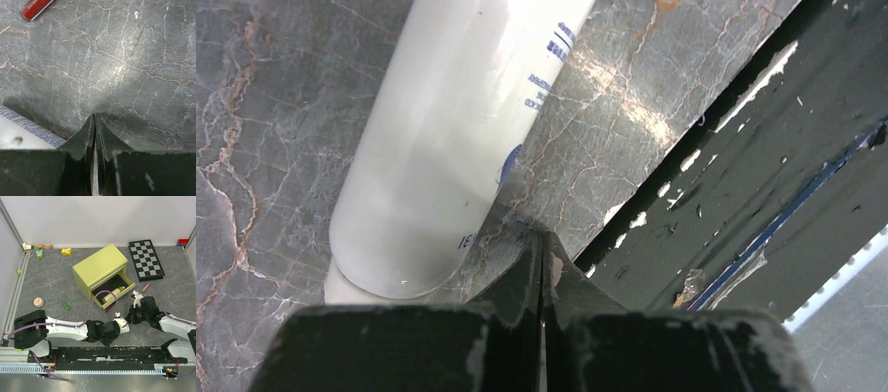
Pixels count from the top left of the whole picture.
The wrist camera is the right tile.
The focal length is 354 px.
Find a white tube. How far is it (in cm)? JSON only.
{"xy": [449, 139], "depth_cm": 9.2}
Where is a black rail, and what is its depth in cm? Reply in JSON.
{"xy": [752, 163], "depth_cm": 15.7}
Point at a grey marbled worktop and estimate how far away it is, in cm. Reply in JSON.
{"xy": [261, 122], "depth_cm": 11.8}
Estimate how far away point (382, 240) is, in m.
0.097
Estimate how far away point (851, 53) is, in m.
0.146
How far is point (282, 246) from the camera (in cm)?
13.4
